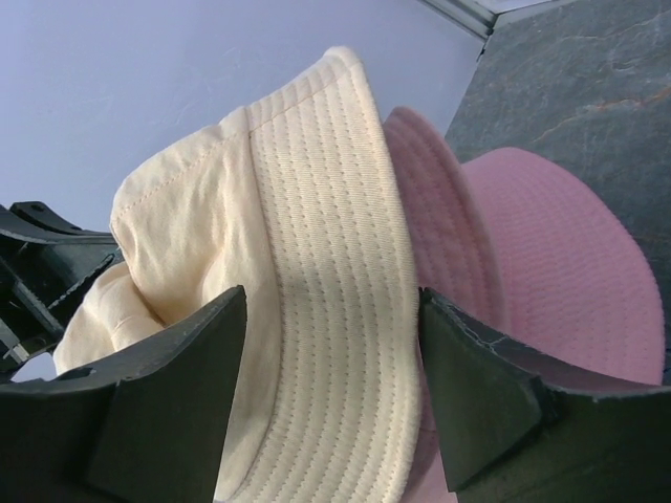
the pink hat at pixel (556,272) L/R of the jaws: Right.
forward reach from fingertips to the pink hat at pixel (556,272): 2 centimetres.
